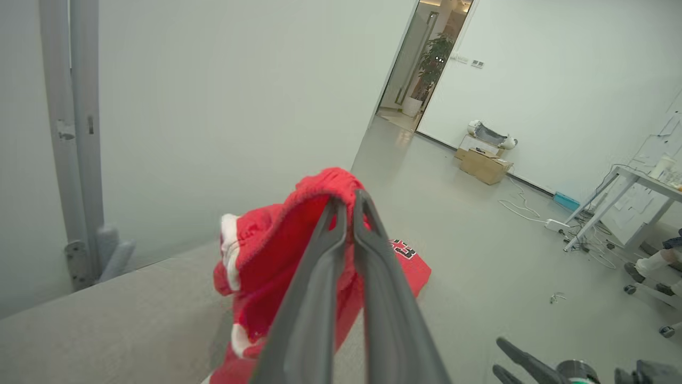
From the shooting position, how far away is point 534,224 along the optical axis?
2.500 metres

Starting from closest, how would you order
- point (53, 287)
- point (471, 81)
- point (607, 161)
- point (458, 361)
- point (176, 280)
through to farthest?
point (176, 280), point (458, 361), point (53, 287), point (607, 161), point (471, 81)

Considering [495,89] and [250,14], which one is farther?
[495,89]

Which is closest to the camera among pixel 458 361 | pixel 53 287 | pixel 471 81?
pixel 458 361

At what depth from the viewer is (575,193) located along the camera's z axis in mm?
3314

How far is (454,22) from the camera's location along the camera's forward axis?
3.958 meters

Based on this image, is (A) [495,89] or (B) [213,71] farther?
(A) [495,89]

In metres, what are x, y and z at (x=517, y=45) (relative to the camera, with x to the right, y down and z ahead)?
(2.341, -1.822, 3.342)

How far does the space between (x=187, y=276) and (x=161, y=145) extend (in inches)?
13.46

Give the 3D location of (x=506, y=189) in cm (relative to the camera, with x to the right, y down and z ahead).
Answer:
(208.9, 7.5, 323.2)

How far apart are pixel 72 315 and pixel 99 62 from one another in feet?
1.337

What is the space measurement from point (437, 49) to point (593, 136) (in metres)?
2.432

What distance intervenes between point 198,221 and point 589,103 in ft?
14.002

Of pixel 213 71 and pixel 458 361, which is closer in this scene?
pixel 458 361

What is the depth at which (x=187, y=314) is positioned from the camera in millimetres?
347

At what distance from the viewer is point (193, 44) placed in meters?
0.535

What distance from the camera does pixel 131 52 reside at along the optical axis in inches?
18.16

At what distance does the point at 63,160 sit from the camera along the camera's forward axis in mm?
452

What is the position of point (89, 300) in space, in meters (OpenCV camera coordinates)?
(-0.331, 0.154, 0.327)

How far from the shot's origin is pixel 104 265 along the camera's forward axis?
1.982ft

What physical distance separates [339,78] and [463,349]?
85.5 cm

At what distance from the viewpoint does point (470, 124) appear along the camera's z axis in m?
3.844

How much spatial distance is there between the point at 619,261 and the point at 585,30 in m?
2.614
